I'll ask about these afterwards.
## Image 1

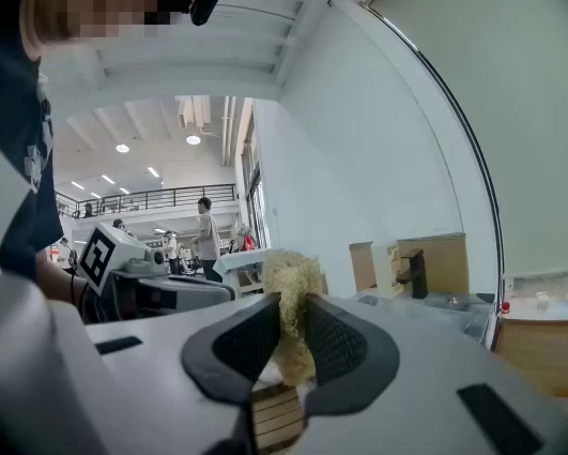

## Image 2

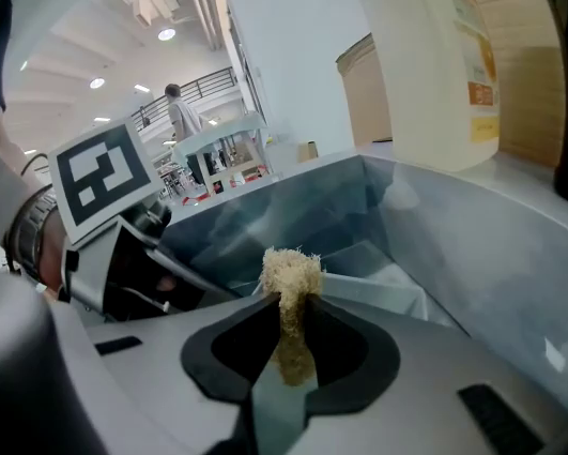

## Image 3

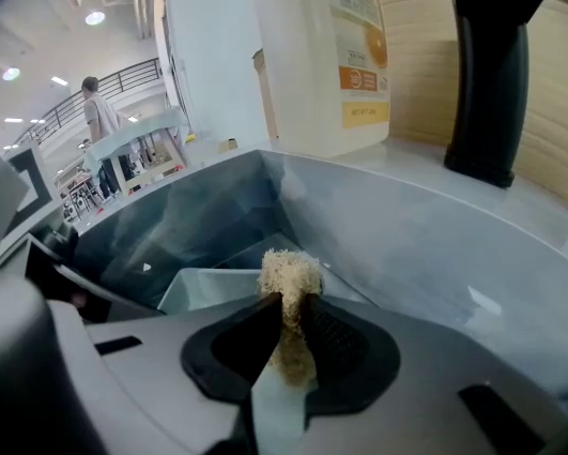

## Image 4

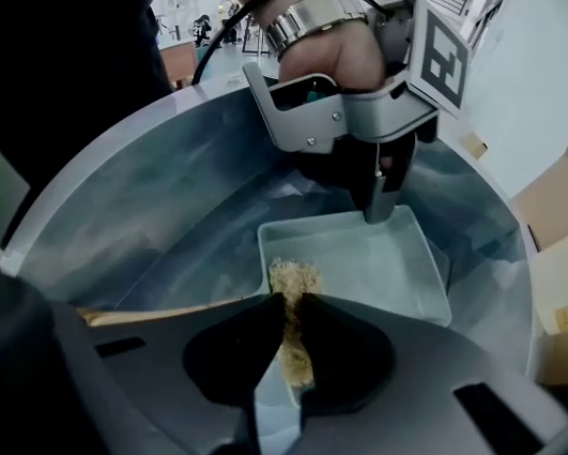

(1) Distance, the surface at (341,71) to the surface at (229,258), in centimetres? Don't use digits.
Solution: eighteen centimetres
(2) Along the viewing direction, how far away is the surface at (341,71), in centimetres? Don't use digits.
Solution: seven centimetres
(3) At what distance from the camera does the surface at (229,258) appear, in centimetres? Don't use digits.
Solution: sixteen centimetres
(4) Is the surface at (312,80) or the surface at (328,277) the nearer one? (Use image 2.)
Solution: the surface at (328,277)
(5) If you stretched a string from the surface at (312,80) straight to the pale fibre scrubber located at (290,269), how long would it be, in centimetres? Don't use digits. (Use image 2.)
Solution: sixty-six centimetres
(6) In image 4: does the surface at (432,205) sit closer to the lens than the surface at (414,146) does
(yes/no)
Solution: no
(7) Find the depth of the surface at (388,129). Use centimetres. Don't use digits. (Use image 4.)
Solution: seven centimetres
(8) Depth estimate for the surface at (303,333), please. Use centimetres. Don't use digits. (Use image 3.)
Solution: eleven centimetres
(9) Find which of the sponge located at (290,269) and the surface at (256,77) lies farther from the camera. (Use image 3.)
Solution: the surface at (256,77)
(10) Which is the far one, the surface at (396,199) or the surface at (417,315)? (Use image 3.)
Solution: the surface at (417,315)
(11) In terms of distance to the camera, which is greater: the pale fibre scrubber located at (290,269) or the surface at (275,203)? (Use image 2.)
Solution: the surface at (275,203)
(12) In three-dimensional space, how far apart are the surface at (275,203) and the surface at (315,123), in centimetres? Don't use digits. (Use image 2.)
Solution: sixty-one centimetres
